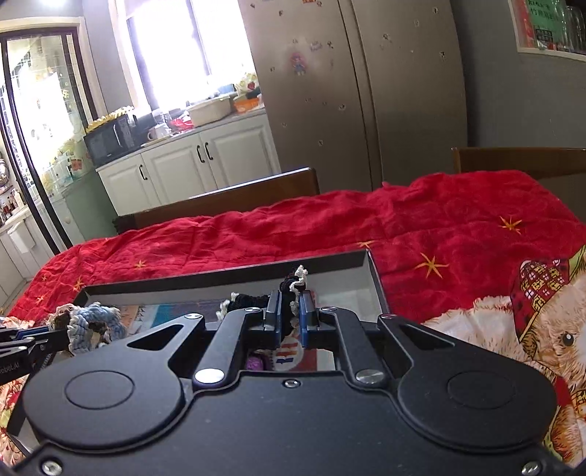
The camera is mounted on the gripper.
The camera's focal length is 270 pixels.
Prompt: what is distance of the spot at pixel column 121, row 283 to the camera
Response: Approx. 24.2 centimetres.

Prompt: what is distance of the spot at pixel column 261, row 274 to the camera
Response: Approx. 21.8 centimetres.

Prompt: what is distance of the spot at pixel column 378, row 87 to the camera
Response: Approx. 96.6 centimetres.

Prompt: what is distance of the spot at pixel column 63, row 210 to the camera
Response: Approx. 146.3 centimetres.

Prompt: what is distance of the spot at pixel column 173, row 363 to the camera
Response: Approx. 6.1 centimetres.

